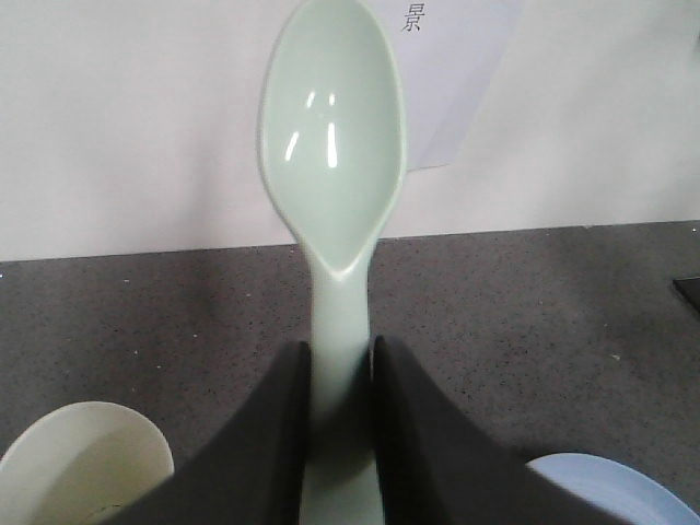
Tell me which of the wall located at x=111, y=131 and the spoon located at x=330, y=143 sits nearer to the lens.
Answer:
The spoon.
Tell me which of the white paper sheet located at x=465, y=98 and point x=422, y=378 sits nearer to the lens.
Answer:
Point x=422, y=378.
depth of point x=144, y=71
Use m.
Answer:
~0.423 m.
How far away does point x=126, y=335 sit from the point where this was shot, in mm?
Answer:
~489 mm.
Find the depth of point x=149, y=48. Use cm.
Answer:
~41.1 cm.
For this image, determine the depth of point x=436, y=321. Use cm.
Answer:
~56.8 cm.
